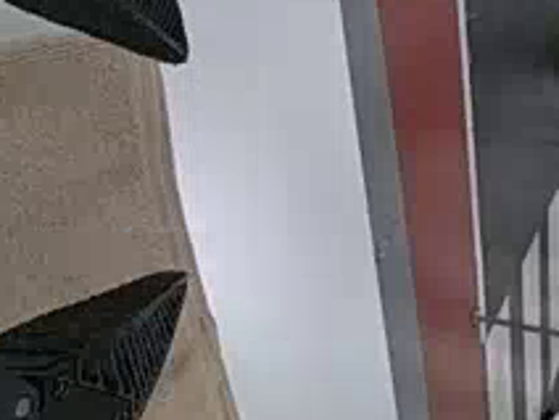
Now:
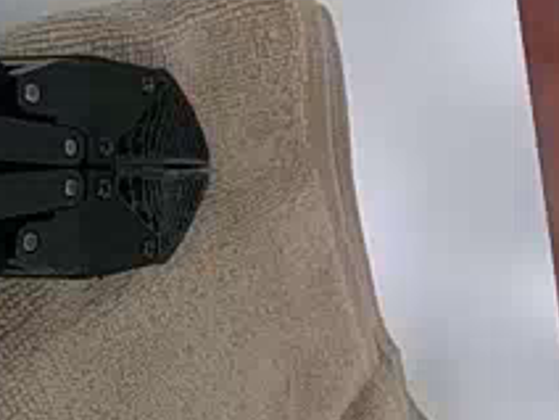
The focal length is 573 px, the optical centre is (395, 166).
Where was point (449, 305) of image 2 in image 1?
[272, 349]
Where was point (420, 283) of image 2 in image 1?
[244, 329]
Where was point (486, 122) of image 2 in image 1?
[316, 197]
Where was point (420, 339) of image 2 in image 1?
[242, 377]
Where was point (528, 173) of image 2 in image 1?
[358, 240]
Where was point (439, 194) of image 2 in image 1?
[267, 254]
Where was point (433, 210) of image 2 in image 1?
[261, 267]
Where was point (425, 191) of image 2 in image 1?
[254, 251]
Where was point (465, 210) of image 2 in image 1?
[292, 268]
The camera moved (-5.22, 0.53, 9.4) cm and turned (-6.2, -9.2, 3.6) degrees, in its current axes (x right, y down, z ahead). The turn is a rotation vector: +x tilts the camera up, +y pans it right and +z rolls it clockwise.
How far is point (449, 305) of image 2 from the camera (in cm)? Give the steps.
In image 1: (272, 349)
Lens distortion: small
Without the rotation = (272, 349) rotated by (6.2, 9.2, -3.6) degrees = (377, 284)
Parallax in x = 377 - 449 = -72 px
Pixels from centre = 377 - 395 = -18 px
Depth = (focal length * move right - pixels from centre * move ahead) / parallax = (573 * (-5.22) - (-18) * 9.4) / (-72) = (-2991.06 - (-169.2)) / (-72) = -2821.86 / (-72) = 39.2 cm
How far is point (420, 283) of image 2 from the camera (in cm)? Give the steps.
In image 1: (244, 329)
Lens distortion: small
Without the rotation = (244, 329) rotated by (6.2, 9.2, -3.6) degrees = (350, 266)
Parallax in x = 350 - 420 = -70 px
Pixels from centre = 350 - 395 = -45 px
Depth = (focal length * move right - pixels from centre * move ahead) / parallax = (573 * (-5.22) - (-45) * 9.4) / (-70) = (-2991.06 - (-423)) / (-70) = -2568.06 / (-70) = 36.7 cm
